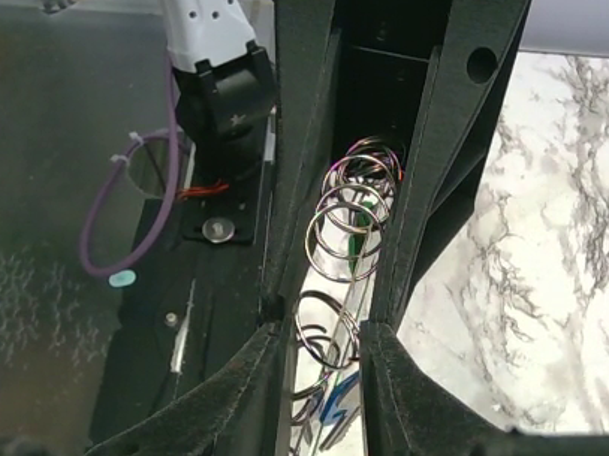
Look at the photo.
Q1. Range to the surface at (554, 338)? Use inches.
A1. Around 20.3 inches.

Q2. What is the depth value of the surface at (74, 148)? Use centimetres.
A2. 64.5 centimetres or so.

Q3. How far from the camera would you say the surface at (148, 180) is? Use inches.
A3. Estimated at 24.4 inches.

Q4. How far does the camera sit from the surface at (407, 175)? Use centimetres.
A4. It's 15.9 centimetres away.

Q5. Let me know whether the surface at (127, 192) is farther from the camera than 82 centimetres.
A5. no

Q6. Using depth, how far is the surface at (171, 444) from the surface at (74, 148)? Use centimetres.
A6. approx 62.4 centimetres

